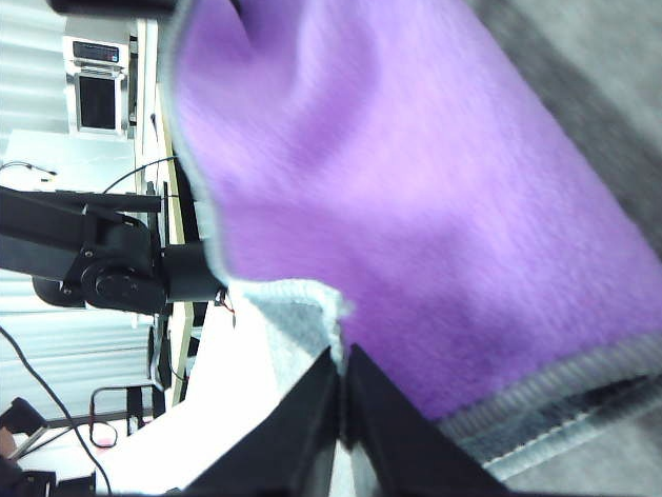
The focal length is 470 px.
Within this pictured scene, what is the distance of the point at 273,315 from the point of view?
14.2 cm

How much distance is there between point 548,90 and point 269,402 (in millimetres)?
309

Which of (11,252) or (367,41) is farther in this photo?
(11,252)

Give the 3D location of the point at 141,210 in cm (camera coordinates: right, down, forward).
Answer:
(-43.2, -8.8, 110.1)

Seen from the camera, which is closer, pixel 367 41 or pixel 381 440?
pixel 381 440

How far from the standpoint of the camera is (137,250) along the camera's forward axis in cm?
45.7

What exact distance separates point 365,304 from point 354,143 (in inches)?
2.52

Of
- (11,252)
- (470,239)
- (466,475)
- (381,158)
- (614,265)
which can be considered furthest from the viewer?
(11,252)

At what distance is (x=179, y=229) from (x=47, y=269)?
541 mm

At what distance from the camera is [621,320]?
0.100 metres

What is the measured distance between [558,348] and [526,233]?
0.094 feet

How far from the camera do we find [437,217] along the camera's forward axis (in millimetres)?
142

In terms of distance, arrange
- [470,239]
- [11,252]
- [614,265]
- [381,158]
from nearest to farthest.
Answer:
1. [614,265]
2. [470,239]
3. [381,158]
4. [11,252]

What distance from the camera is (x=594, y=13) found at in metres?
0.108

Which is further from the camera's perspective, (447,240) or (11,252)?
(11,252)

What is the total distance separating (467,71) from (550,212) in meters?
0.052

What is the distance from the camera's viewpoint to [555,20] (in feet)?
0.389

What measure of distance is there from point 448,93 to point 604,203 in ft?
0.194

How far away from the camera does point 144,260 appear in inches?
17.82

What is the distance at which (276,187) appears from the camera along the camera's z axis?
17.6cm

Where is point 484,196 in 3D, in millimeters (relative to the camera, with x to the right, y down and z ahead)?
(42, -14, 130)

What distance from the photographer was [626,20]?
0.331 feet

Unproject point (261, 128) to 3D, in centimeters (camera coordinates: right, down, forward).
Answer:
(-2.7, -4.6, 18.4)
